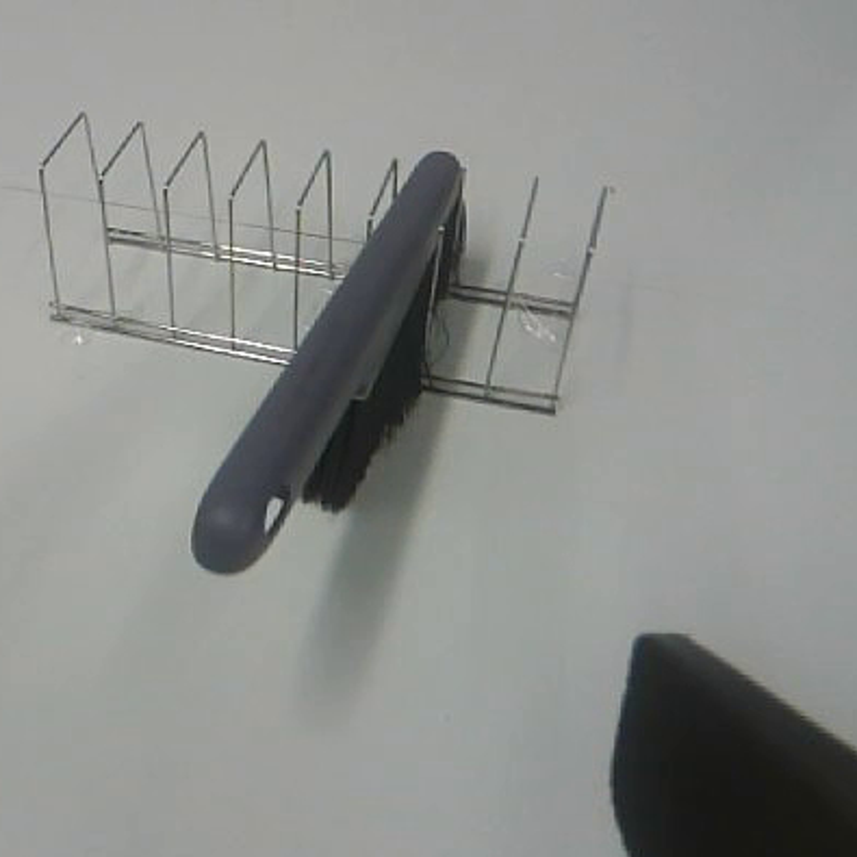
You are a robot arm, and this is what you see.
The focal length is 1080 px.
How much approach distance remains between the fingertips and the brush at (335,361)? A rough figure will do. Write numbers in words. three hundred twenty-nine millimetres
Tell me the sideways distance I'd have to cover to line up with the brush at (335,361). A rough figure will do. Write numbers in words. right by thirty millimetres
